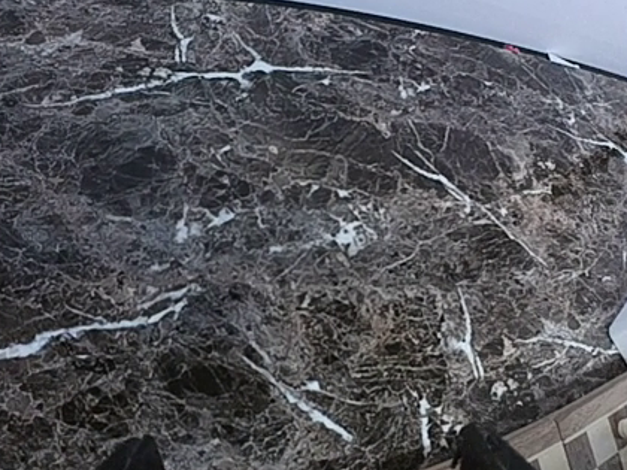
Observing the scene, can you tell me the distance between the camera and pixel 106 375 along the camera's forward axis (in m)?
0.268

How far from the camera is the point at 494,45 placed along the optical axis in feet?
1.843

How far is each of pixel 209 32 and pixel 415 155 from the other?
0.207m

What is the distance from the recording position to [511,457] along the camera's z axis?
8.1cm

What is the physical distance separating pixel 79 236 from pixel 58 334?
0.064 metres

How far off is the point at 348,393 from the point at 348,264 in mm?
90

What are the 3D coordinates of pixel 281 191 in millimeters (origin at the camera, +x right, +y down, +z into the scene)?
(-23, -31, 363)

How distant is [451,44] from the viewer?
52.5 cm

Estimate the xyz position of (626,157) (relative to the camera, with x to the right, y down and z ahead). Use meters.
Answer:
(0.399, -0.091, 0.565)

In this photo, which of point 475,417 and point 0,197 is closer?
point 0,197

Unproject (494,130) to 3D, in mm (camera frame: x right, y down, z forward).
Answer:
(181, -101, 481)

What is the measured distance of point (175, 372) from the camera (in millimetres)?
283

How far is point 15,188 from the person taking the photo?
0.293m

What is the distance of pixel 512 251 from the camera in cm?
41.7

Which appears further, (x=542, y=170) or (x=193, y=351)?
(x=542, y=170)

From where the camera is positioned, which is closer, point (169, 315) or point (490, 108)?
point (169, 315)

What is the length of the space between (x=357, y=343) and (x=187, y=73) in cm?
24.1

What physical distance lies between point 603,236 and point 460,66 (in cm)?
23.6

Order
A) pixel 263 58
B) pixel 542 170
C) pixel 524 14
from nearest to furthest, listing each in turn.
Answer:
pixel 263 58
pixel 542 170
pixel 524 14

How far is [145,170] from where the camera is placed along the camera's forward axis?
0.333 meters

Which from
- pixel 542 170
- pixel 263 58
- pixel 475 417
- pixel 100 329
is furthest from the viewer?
pixel 542 170

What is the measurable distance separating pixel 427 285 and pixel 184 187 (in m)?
0.187

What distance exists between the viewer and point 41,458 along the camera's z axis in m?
0.234
